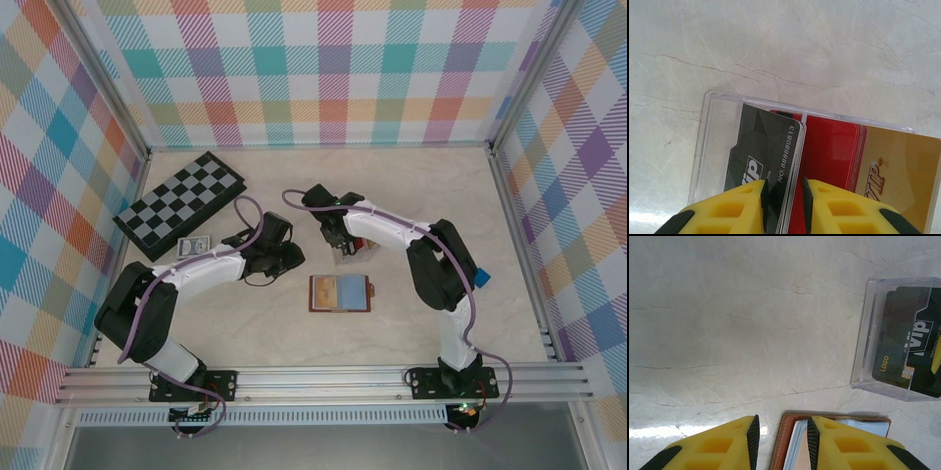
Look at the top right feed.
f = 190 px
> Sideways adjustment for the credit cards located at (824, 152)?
right by 0.020 metres
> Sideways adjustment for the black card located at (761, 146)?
left by 0.013 metres
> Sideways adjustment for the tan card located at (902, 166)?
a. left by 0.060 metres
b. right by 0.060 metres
b
